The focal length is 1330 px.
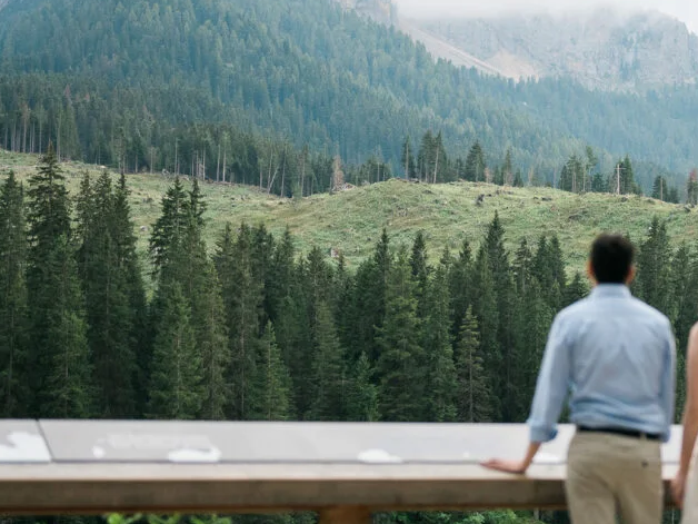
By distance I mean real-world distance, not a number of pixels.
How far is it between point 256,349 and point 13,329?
12750 mm

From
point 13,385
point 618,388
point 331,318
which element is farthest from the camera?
point 331,318

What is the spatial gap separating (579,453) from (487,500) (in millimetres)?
432

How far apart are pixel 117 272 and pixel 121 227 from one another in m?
6.18

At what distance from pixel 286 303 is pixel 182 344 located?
53.8 feet

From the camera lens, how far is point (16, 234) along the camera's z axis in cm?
6912

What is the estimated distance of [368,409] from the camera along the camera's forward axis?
72251mm

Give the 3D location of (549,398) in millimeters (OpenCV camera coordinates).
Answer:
(781, 532, 5114)

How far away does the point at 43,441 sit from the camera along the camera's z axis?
18.0 feet

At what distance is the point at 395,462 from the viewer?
551 centimetres

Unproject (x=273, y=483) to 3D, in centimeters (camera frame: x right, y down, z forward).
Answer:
(-28, 84, 503)

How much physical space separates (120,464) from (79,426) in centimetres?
56

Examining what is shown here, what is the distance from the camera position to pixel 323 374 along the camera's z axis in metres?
72.2

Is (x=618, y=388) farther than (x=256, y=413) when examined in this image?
No

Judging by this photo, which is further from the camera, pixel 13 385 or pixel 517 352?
pixel 517 352

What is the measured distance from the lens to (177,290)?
214ft

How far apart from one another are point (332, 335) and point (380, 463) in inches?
2674

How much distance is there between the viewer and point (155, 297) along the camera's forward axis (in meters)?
69.4

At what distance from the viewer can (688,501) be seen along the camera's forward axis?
5.14 m

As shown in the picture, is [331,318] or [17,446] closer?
[17,446]

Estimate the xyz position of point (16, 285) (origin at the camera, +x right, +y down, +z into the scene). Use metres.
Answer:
(-15.92, 1.17, 65.49)

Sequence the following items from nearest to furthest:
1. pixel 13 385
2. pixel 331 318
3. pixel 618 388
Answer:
pixel 618 388 < pixel 13 385 < pixel 331 318

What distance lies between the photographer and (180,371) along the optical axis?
6391 cm
